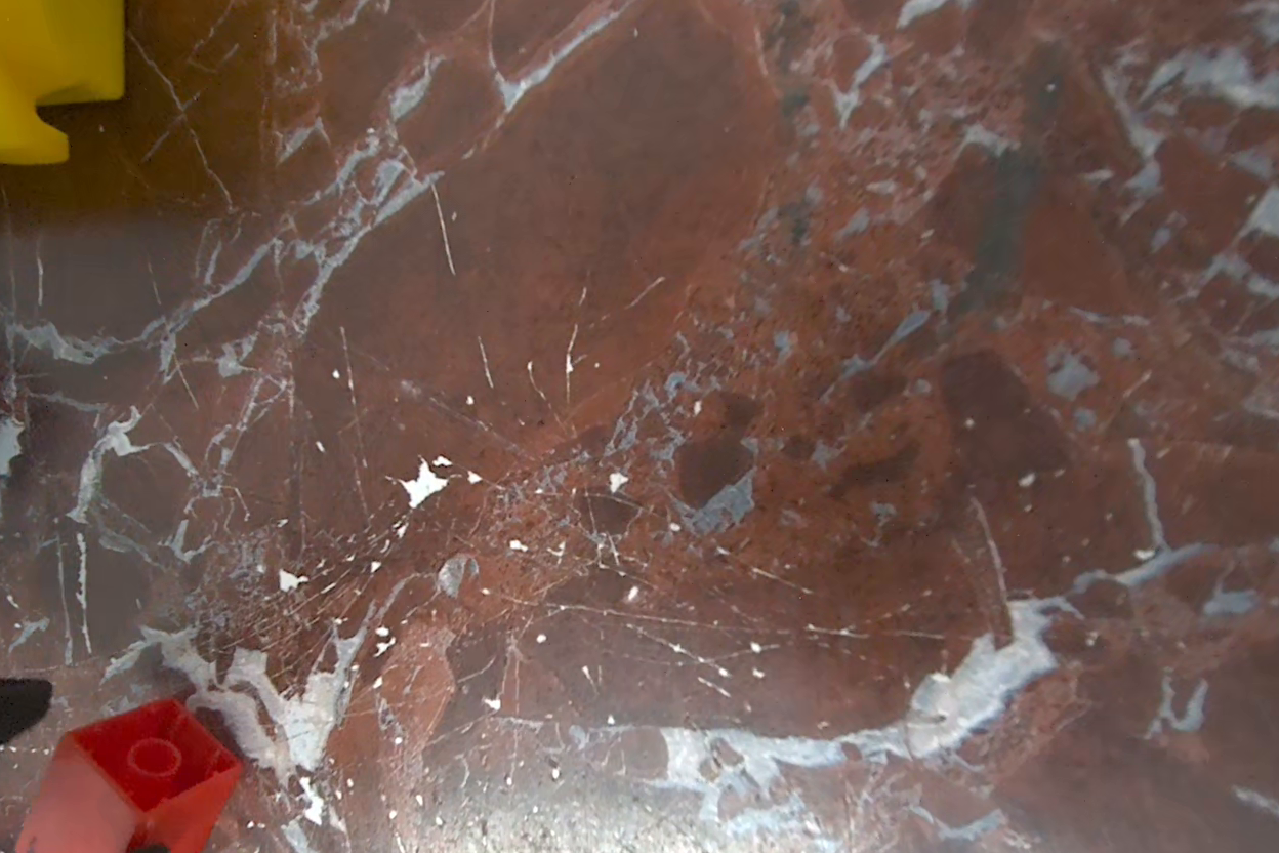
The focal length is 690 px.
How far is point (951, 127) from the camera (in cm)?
13.9
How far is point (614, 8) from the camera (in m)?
0.158
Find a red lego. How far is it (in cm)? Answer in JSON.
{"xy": [141, 778], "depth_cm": 17.7}
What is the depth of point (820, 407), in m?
0.149
